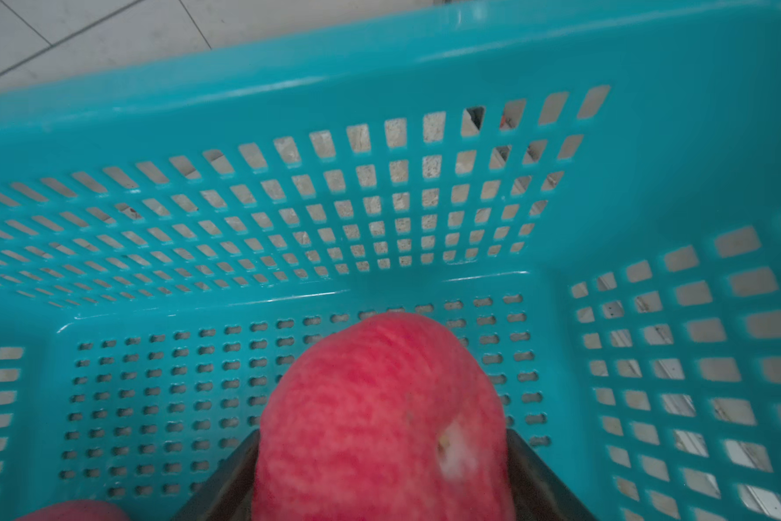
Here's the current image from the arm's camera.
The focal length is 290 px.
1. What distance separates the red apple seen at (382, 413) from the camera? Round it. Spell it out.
Three inches.
